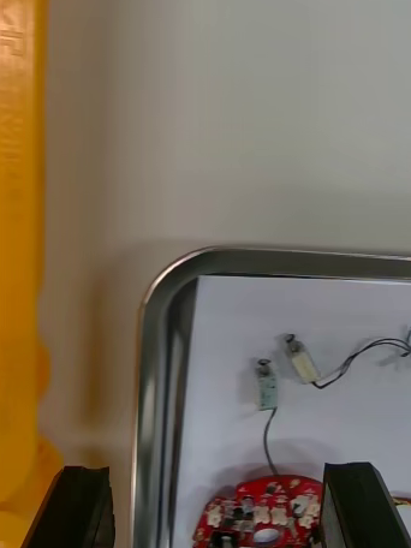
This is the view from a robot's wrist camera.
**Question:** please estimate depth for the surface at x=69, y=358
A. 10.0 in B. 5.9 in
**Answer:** A

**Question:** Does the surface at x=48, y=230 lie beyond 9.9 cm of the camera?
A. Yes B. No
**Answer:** A

